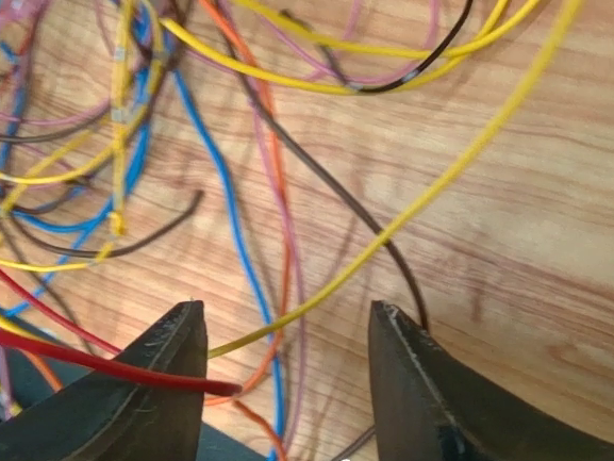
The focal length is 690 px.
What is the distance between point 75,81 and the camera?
0.698ft

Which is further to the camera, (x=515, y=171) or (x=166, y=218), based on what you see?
(x=166, y=218)

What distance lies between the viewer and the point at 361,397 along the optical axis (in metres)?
0.165

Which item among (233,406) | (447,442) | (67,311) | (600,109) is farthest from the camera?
(67,311)

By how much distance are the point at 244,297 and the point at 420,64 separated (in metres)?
0.074

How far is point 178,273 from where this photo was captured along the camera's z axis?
0.191 m

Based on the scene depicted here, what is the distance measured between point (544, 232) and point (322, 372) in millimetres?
62

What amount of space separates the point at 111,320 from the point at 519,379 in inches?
4.57

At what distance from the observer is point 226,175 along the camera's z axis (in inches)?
7.34

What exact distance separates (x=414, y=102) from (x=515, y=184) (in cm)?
3.1

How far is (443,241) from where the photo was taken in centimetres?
15.9

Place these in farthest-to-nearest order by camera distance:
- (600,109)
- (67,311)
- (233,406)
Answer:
(67,311), (233,406), (600,109)

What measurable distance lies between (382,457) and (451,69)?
0.298 ft

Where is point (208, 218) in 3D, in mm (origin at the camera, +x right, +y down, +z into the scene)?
(-27, -3, 188)

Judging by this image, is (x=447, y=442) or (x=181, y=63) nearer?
(x=447, y=442)

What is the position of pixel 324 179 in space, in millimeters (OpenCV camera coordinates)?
(4, -13, 173)

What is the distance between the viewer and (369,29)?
0.560 ft

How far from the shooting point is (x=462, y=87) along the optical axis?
0.159 metres

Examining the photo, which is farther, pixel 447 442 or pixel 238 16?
pixel 238 16

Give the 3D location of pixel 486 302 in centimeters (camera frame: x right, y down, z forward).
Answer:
(4.0, 1.6, 15.4)

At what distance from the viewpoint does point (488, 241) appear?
0.155 meters

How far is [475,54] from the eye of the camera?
0.159 m

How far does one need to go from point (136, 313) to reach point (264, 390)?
47 mm
